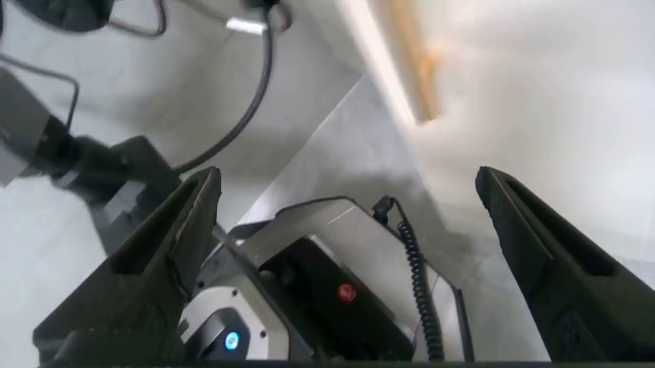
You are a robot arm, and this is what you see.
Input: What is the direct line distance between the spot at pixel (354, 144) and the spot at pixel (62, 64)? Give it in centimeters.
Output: ~63.5 cm.
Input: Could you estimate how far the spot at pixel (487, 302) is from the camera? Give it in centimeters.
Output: ~64.6 cm.
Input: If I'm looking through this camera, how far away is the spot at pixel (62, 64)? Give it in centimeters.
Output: ~52.5 cm.
